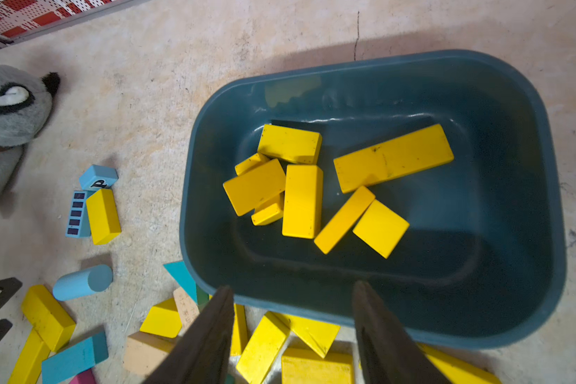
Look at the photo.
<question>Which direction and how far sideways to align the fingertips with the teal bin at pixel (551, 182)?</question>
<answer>13.9 cm right.</answer>
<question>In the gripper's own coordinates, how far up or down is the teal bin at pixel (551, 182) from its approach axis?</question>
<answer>2.7 cm up.</answer>
